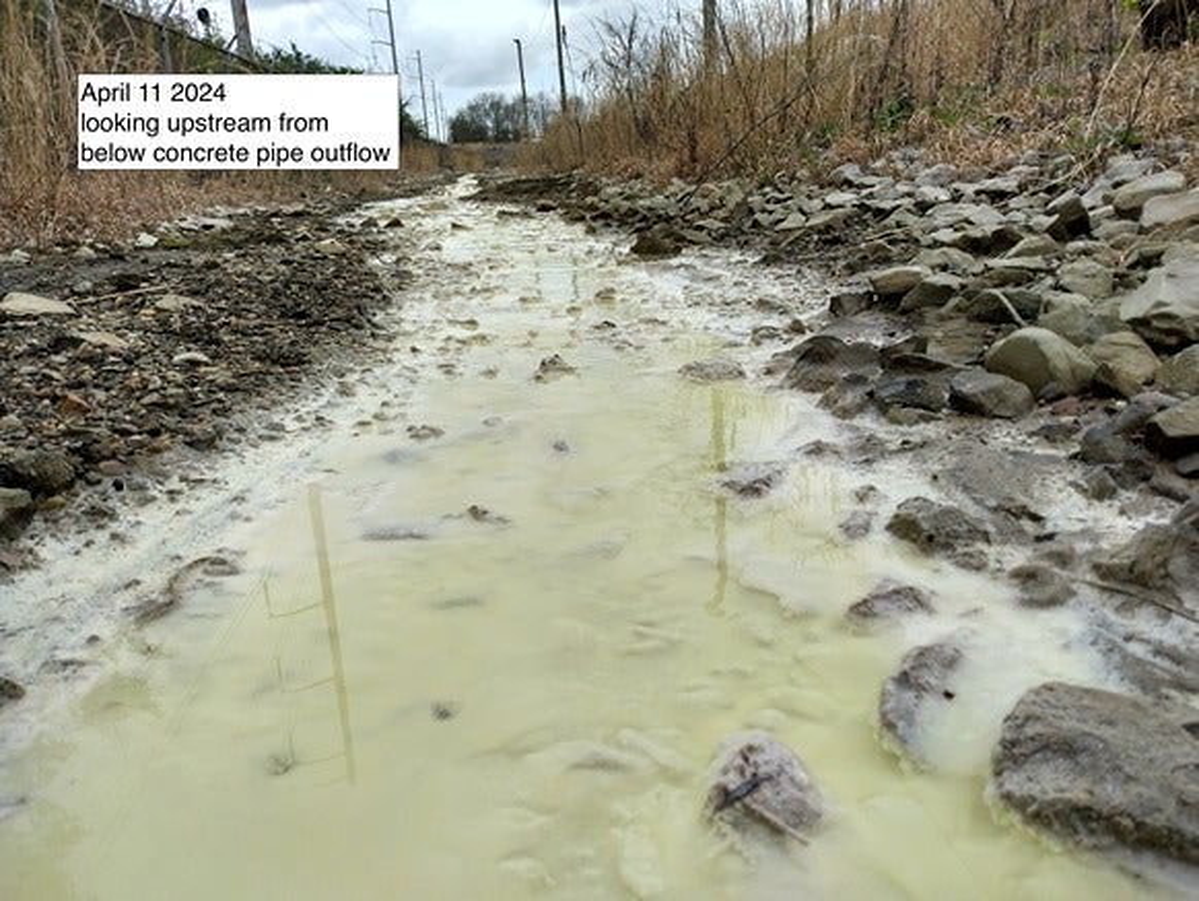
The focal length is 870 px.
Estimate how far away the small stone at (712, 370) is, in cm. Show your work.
Edges: (679, 371), (744, 371)
Actual size ≈ 20.1 cm
Apparent size = 744 - 679 = 65 px
Depth = focal length * actual size / apparent size = 870 * 20.1 / 65 = 269.0 cm
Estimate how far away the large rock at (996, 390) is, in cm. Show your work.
Edges: (949, 385), (1034, 404)
Actual size ≈ 20.2 cm
Apparent size = sqrt((1034 - 949)^2 + (404 - 385)^2) = 87 px
Depth = focal length * actual size / apparent size = 870 * 20.2 / 87 = 202.0 cm
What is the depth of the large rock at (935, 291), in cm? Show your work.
Edges: (902, 297), (963, 286)
Actual size ≈ 20.6 cm
Apparent size = sqrt((963 - 902)^2 + (297 - 286)^2) = 62 px
Depth = focal length * actual size / apparent size = 870 * 20.6 / 62 = 289.1 cm
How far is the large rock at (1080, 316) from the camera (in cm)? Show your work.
Edges: (1036, 322), (1125, 329)
Actual size ≈ 23.3 cm
Apparent size = sqrt((1125 - 1036)^2 + (329 - 322)^2) = 89 px
Depth = focal length * actual size / apparent size = 870 * 23.3 / 89 = 227.8 cm
